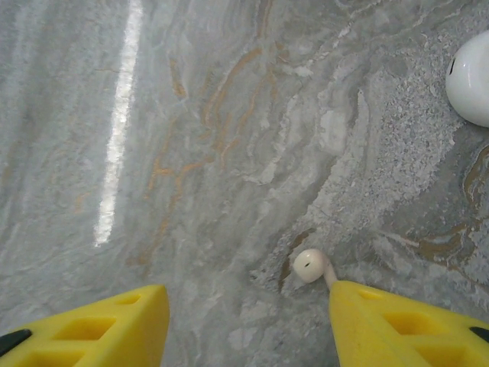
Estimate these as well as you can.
Moving forward 7 centimetres along where it's aimed, does the hand stay short of the earbud near (309,264)?
No.

Estimate the left/right move needed to align the gripper with the earbud near (309,264). [cm] Round it. Just the number. Positive means right.
+3

